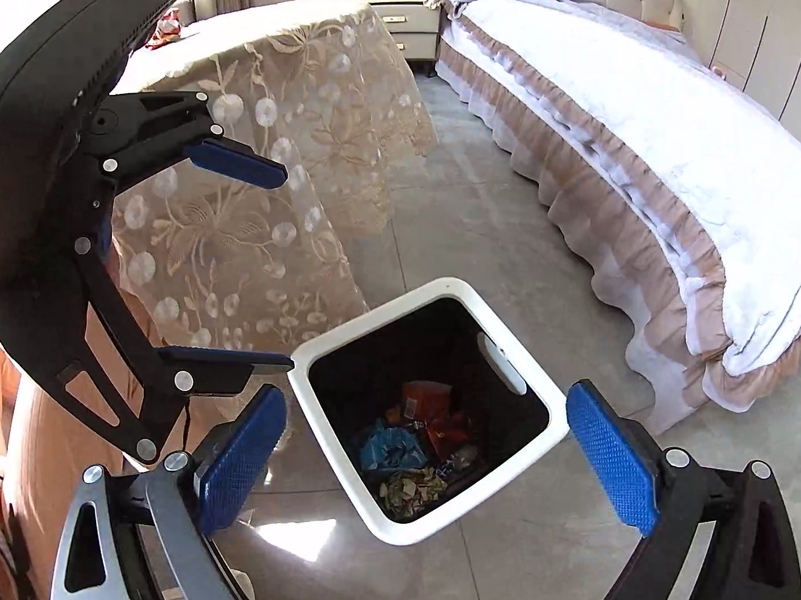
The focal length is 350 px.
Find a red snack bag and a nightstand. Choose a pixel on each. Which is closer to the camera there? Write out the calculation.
Red snack bag: at (425, 401), depth ≈ 49.0 cm
Nightstand: at (412, 24), depth ≈ 130.7 cm
Comparison: 49.0 < 130.7
Closer to the camera: red snack bag
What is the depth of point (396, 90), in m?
0.446
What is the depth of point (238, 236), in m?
0.273
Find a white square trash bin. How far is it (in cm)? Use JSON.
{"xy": [440, 332], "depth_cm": 42.1}
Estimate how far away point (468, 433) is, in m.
0.492
